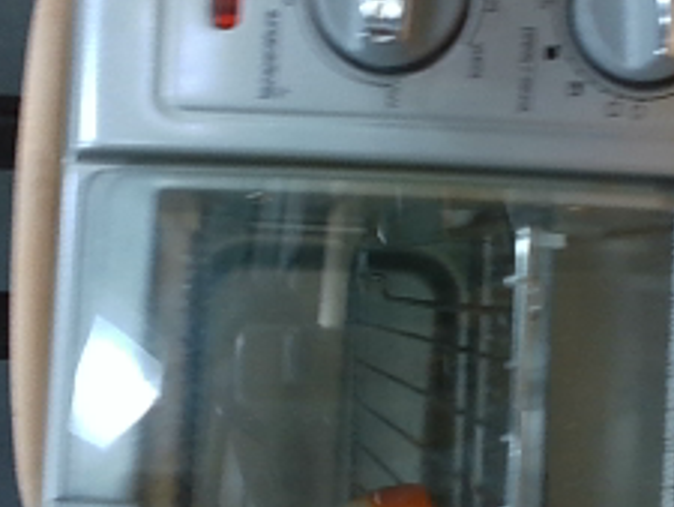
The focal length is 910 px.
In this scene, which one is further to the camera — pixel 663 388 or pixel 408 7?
pixel 663 388

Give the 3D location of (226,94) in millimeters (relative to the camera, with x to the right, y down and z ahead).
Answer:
(-26, -37, 219)

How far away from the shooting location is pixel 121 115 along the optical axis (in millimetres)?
221

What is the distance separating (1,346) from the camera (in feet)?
1.38

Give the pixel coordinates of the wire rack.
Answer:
(471, 358)

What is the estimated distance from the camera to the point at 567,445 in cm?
24.2

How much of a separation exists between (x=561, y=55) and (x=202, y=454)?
0.14 meters

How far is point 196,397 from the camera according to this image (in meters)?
0.23

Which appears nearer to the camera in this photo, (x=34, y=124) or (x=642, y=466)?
(x=642, y=466)

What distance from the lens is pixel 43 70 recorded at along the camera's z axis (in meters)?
0.29

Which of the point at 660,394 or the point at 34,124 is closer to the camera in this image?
the point at 660,394

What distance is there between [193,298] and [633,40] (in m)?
0.12

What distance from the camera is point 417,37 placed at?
0.21 meters

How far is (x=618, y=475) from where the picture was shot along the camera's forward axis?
0.754 ft

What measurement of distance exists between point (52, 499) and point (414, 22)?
140 mm

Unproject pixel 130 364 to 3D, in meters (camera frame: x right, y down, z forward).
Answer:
(-0.050, 0.027, 0.225)

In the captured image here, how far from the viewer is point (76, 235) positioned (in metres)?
0.23

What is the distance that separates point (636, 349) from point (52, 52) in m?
0.19
